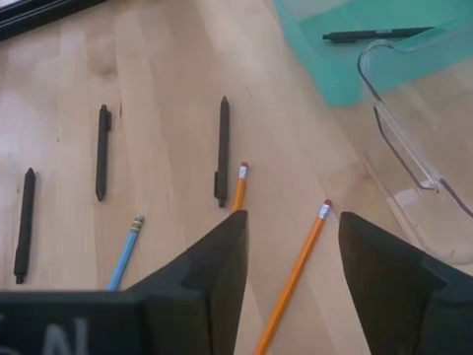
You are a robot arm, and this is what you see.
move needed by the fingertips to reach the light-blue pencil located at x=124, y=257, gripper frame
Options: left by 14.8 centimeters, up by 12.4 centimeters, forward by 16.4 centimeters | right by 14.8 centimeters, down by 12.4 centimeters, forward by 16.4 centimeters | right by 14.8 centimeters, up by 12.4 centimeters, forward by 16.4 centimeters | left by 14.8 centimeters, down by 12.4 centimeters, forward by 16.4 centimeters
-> left by 14.8 centimeters, down by 12.4 centimeters, forward by 16.4 centimeters
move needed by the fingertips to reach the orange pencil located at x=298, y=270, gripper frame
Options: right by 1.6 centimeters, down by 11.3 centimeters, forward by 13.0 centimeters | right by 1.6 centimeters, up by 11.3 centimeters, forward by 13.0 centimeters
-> right by 1.6 centimeters, down by 11.3 centimeters, forward by 13.0 centimeters
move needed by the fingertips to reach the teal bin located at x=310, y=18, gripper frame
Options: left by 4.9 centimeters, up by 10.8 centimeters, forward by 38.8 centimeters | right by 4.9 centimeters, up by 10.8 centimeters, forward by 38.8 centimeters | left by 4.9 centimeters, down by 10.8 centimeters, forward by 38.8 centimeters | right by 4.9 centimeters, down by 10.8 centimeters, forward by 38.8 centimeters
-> right by 4.9 centimeters, up by 10.8 centimeters, forward by 38.8 centimeters
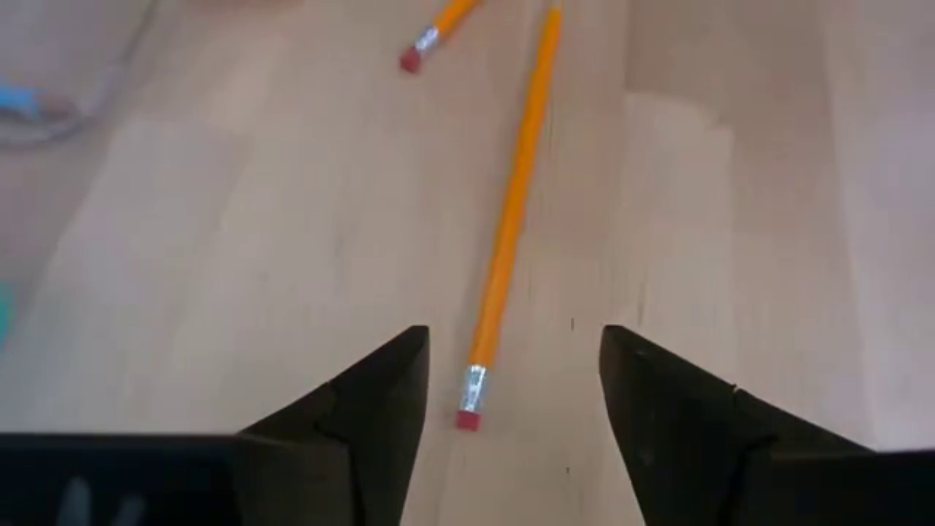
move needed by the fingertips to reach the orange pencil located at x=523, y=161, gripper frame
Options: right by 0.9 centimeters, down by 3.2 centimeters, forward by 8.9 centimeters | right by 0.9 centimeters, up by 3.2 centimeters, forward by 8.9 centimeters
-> right by 0.9 centimeters, up by 3.2 centimeters, forward by 8.9 centimeters
